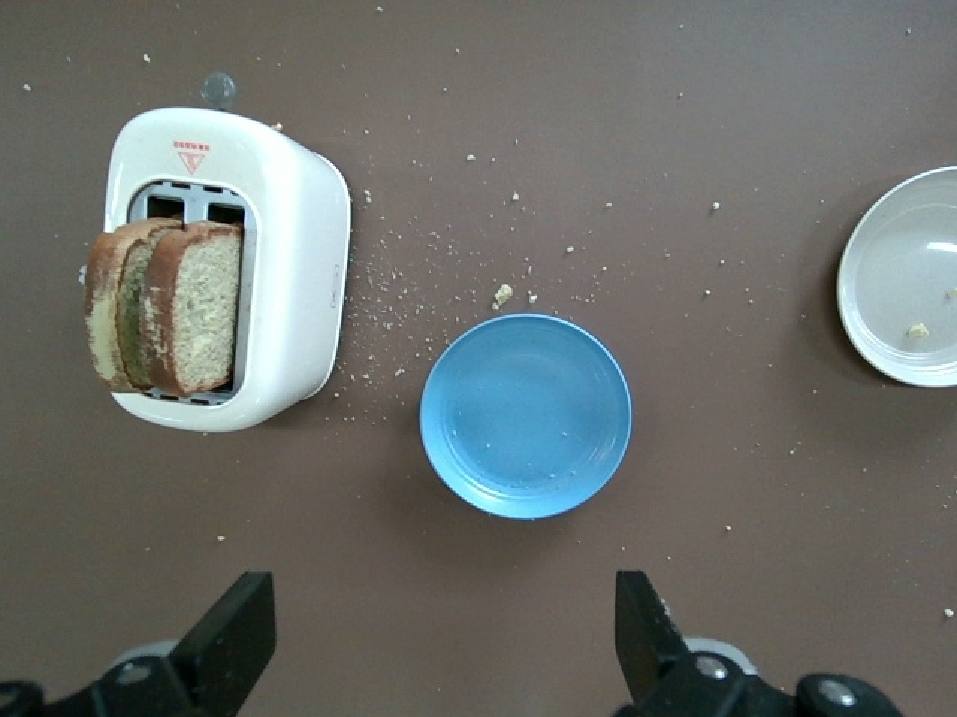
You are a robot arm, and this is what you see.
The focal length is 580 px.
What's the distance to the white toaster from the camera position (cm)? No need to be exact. The camera is 38 cm from the white toaster.
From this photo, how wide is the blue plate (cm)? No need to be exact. Roughly 20 cm.
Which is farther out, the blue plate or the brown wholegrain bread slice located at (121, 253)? My answer is the blue plate.
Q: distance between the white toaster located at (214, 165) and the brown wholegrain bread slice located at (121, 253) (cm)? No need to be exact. Looks like 9 cm.
